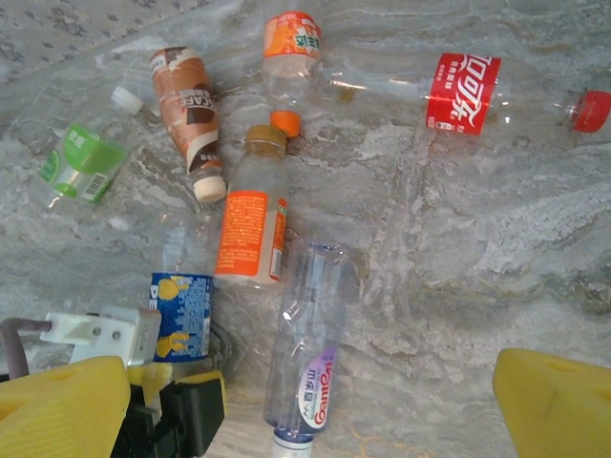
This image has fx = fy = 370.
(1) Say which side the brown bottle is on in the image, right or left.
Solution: left
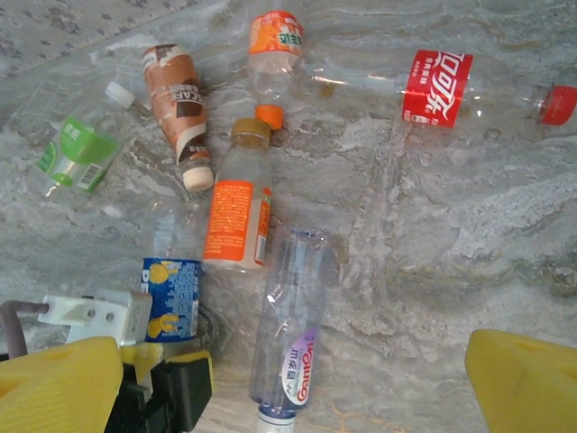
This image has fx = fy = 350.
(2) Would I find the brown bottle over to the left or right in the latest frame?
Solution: left
